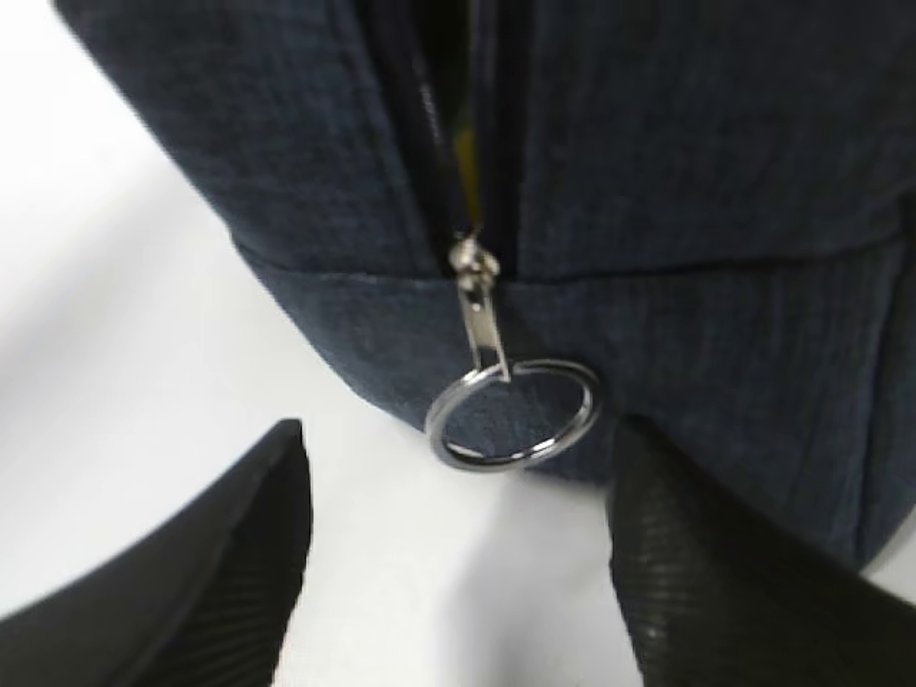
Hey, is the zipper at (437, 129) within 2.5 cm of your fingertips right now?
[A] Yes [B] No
B
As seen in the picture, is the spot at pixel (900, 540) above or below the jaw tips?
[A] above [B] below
B
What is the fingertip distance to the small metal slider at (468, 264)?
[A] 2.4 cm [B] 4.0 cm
B
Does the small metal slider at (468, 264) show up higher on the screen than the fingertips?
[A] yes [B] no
A
